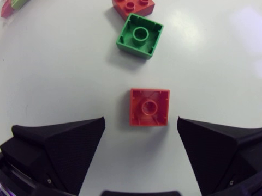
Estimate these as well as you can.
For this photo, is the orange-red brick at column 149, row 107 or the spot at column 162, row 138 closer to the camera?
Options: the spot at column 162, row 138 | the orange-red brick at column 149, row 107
the orange-red brick at column 149, row 107
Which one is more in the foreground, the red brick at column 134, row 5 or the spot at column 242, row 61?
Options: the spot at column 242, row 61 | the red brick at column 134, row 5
the red brick at column 134, row 5
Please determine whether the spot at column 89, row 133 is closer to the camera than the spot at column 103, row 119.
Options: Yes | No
Yes
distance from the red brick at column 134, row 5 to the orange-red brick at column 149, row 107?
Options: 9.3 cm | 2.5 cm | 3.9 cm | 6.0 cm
9.3 cm
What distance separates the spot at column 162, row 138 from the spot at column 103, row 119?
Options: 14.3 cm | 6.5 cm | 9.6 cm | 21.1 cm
6.5 cm
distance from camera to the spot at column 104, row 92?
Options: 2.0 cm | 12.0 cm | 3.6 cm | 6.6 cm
12.0 cm
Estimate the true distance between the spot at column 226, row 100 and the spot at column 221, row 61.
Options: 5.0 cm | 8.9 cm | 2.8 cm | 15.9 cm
5.0 cm
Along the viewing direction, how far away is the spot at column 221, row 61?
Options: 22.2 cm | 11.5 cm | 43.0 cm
11.5 cm
